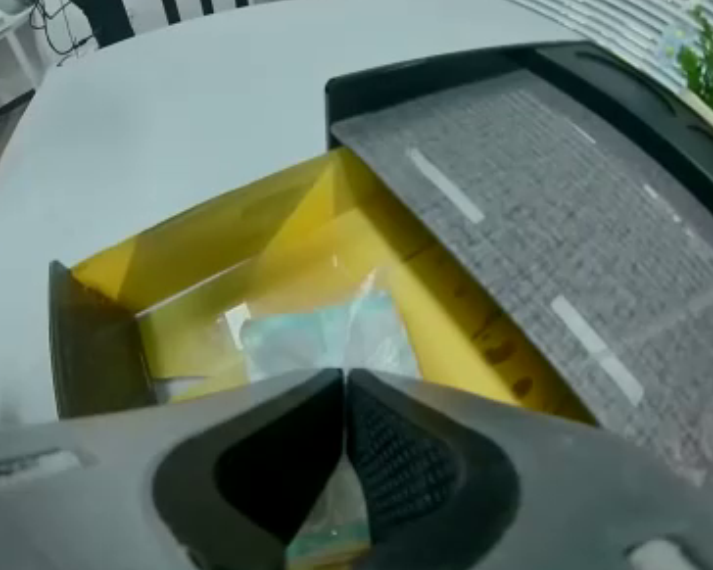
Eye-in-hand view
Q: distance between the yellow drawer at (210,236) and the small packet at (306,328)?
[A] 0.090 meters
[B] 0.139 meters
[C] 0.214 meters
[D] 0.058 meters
D
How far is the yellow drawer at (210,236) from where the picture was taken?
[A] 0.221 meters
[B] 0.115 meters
B
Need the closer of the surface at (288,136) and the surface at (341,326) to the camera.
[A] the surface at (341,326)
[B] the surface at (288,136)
A
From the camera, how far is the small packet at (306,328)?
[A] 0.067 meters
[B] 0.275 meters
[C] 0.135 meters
C
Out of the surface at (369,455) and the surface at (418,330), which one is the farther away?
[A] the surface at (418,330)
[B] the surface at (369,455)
A
